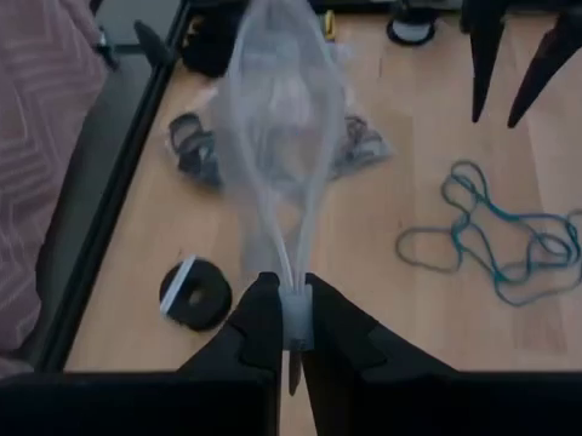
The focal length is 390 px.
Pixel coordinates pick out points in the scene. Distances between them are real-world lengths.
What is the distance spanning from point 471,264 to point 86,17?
1.427 meters

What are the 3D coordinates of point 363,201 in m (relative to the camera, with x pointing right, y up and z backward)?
(0.080, 0.018, -0.451)

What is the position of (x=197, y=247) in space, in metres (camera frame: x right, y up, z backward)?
(-0.107, -0.034, -0.437)

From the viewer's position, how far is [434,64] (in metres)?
0.542

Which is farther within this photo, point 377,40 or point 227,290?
point 377,40

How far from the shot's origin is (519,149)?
18.48 inches

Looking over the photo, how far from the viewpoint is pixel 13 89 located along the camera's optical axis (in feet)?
3.306

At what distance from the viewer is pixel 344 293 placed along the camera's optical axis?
0.402m

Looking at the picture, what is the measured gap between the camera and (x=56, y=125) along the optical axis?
1.190 metres

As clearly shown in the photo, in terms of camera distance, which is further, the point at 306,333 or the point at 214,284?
the point at 214,284

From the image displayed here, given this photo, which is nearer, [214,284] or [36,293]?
[214,284]

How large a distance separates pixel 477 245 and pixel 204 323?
28.8 centimetres

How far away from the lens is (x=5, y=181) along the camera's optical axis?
991mm

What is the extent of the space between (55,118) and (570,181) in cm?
131.0

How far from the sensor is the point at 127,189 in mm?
479

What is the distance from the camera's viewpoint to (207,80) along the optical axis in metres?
0.561

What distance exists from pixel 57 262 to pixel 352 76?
106.5 cm
